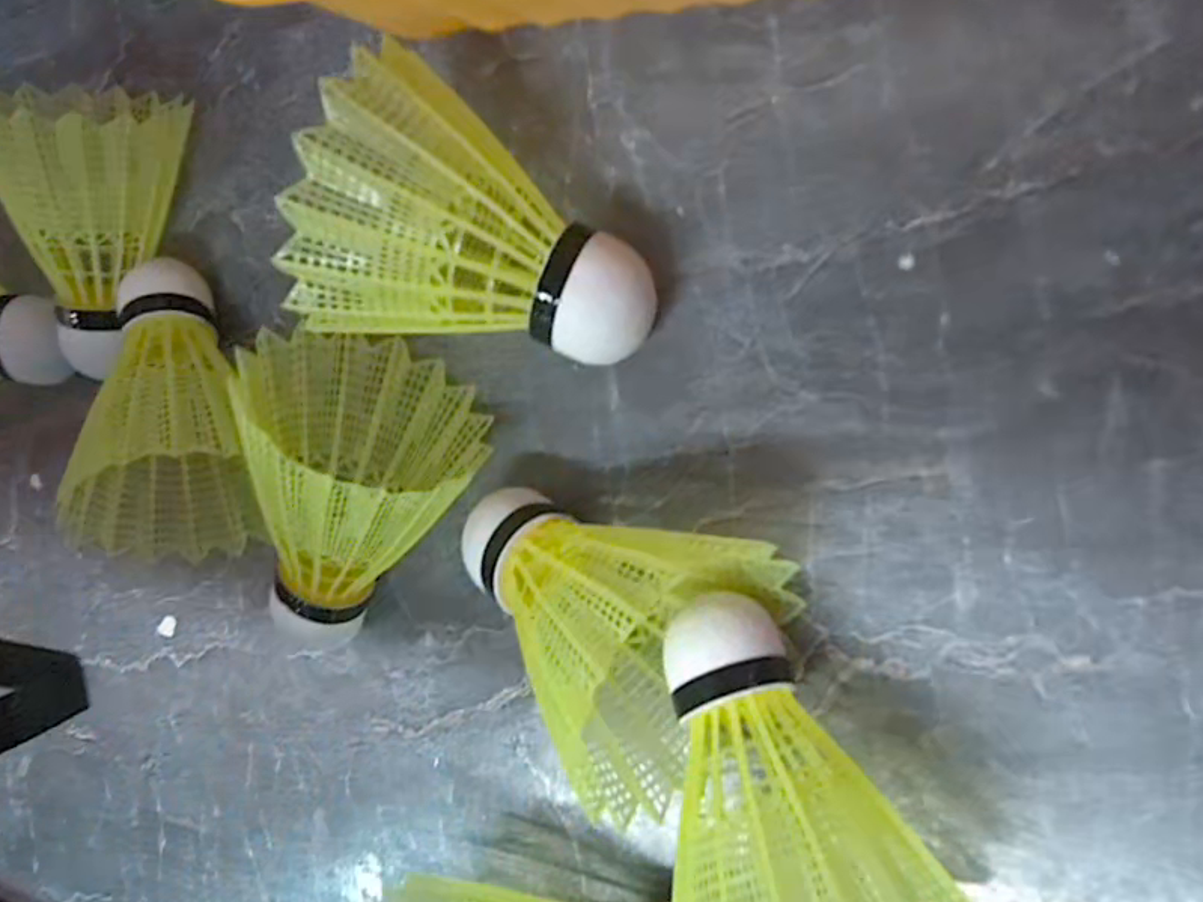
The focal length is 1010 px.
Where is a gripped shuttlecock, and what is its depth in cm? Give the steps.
Position in the image: (425, 234)
Edge pixels: (375, 333), (521, 168)
Apparent size = sqrt((521 - 375)^2 + (333 - 168)^2) = 220 px
Actual size ≈ 4.8 cm
Distance = focal length * actual size / apparent size = 1010 * 4.8 / 220 = 22.0 cm
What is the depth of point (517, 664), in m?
0.27
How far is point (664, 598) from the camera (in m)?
0.22
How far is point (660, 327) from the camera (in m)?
0.24
